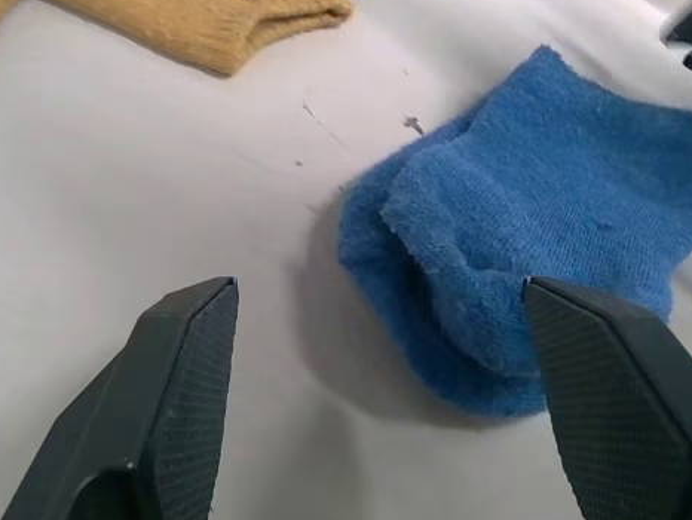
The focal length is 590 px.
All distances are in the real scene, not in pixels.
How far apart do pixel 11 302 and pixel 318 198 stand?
81 millimetres

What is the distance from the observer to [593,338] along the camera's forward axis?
0.080 m

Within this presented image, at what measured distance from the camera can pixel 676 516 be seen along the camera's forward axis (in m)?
0.062

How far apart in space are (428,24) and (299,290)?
0.156 meters

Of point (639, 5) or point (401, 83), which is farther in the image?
point (639, 5)

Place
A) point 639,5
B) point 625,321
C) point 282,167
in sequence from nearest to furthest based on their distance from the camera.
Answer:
point 625,321, point 282,167, point 639,5

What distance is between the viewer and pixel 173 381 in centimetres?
6.8

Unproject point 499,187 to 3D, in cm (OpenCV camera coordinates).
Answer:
(4.2, -2.0, 16.4)

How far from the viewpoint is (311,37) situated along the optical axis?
210mm

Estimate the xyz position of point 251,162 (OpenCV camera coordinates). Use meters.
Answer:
(-0.027, -0.027, 0.163)

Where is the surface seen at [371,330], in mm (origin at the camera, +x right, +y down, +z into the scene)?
(6, 17, 142)

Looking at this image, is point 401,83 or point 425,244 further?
point 401,83

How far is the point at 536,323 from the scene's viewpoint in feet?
0.336

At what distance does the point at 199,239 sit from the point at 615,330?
0.318 feet

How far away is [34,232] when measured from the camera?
4.97 inches

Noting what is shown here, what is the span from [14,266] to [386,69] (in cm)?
14.6

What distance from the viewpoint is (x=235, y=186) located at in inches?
6.13

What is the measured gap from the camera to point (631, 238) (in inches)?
7.25

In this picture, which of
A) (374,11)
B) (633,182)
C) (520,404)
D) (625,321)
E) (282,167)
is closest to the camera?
(625,321)

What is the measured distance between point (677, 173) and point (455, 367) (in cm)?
13.1

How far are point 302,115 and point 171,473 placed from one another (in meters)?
0.137

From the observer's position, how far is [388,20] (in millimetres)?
236

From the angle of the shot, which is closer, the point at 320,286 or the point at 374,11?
the point at 320,286
